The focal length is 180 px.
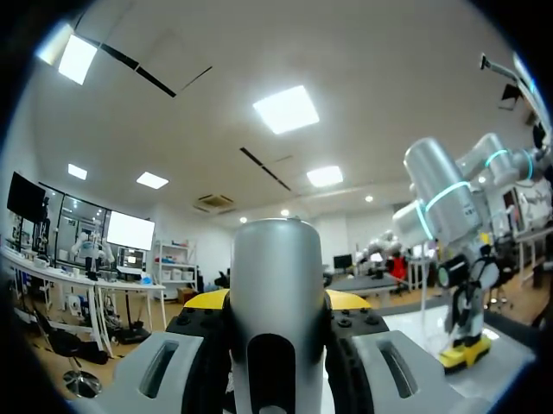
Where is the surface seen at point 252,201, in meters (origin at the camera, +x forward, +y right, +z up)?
(4.514, -0.699, 0.303)

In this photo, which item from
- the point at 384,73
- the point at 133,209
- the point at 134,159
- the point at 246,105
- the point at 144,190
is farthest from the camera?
the point at 133,209

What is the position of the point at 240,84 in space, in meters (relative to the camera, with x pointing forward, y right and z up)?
(1.491, -0.409, 1.321)

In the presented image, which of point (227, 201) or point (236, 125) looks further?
point (227, 201)

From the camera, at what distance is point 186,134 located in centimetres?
209.8

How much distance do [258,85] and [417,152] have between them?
6.023ft

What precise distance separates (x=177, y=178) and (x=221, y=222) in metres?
2.632

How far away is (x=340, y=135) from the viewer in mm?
2315

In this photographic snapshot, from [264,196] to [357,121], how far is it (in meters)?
2.730

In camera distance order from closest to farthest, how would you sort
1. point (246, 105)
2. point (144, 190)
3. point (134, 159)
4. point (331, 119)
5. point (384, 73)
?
point (384, 73) → point (246, 105) → point (331, 119) → point (134, 159) → point (144, 190)

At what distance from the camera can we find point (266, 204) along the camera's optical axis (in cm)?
474.6

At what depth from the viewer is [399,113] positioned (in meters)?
1.745

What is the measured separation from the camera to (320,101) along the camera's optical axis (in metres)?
1.754

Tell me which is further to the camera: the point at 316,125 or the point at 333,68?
the point at 316,125

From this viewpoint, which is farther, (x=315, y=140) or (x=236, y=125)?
(x=315, y=140)

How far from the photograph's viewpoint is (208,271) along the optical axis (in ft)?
16.207

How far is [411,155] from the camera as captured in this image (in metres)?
0.257

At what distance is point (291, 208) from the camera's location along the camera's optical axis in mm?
4872

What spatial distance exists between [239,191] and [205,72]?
9.237 feet

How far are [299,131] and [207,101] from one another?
1.239m

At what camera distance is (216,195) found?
403.5 cm

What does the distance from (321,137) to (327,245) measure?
3303 mm

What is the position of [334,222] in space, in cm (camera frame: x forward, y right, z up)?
(502.8, 152.6, -26.7)
